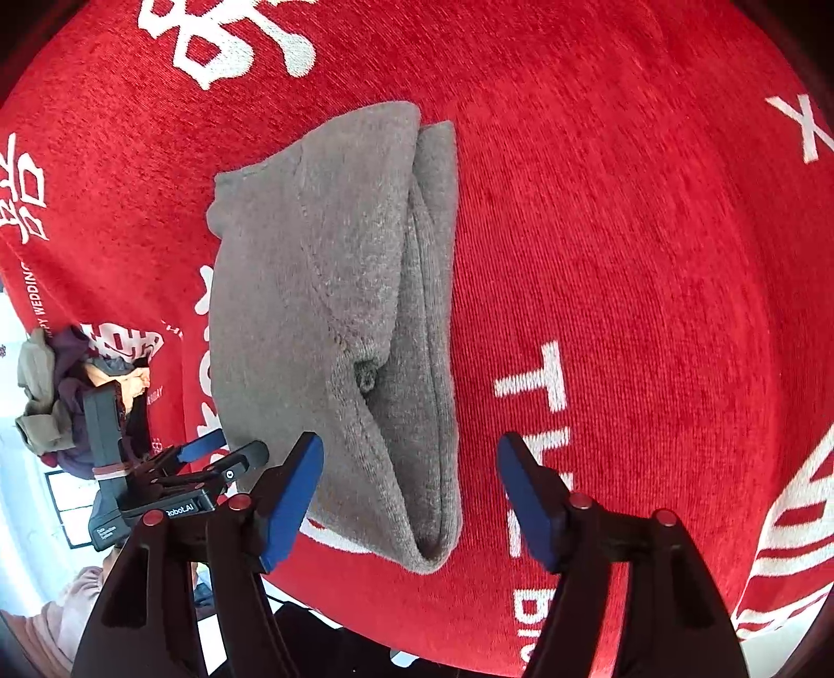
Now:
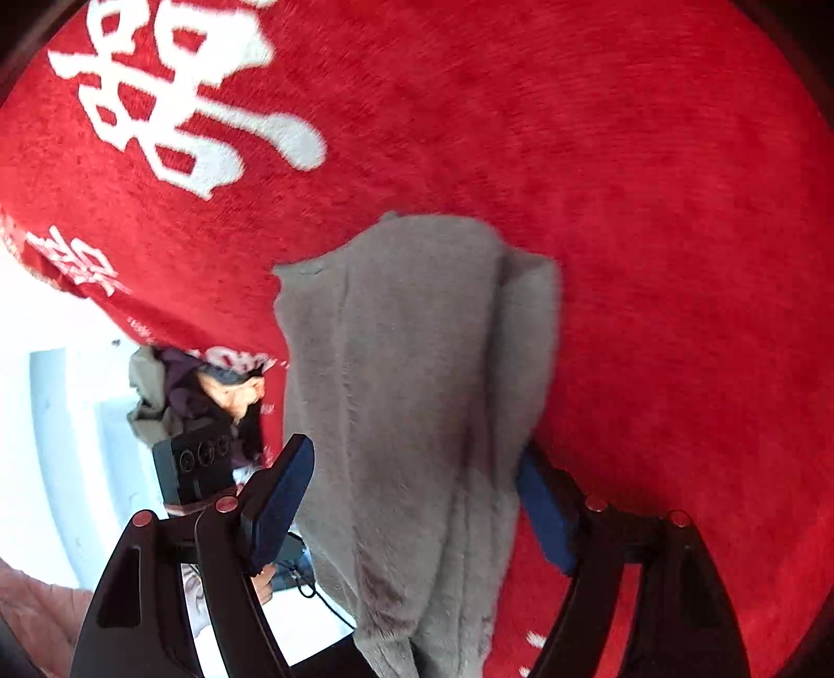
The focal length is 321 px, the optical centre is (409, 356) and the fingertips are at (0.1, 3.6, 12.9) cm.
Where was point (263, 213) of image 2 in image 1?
[240, 110]
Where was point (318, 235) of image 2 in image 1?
[271, 138]
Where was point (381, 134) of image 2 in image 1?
[354, 59]
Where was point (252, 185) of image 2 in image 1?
[247, 82]
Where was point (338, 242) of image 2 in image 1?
[284, 145]
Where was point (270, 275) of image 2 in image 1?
[207, 187]
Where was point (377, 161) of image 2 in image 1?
[343, 78]
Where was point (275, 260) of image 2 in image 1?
[221, 166]
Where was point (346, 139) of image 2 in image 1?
[331, 60]
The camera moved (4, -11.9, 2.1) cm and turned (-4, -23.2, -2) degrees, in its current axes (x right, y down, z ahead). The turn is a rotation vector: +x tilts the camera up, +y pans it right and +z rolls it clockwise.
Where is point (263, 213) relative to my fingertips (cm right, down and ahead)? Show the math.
Same point in image 1: (240, 110)
Lens distortion: too large to triangulate
Depth ≈ 16.8 cm
Right of the camera ≈ -9.0 cm
Down from the camera ≈ -8.8 cm
Offset = (right, down, depth) - fingertips = (-9.0, -8.8, 16.8) - (0.1, 3.6, 12.9) = (-9.1, -12.4, 3.9) cm
Between the fingers? no
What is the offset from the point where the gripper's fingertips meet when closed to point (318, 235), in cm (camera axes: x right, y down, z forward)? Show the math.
Same point in image 1: (271, 138)
Lens distortion: too large to triangulate
Depth ≈ 18.8 cm
Right of the camera ≈ -5.8 cm
Down from the camera ≈ -7.7 cm
Offset = (right, down, depth) - fingertips = (-5.8, -7.7, 18.8) - (0.1, 3.6, 12.9) = (-5.9, -11.3, 5.9) cm
Between the fingers? no
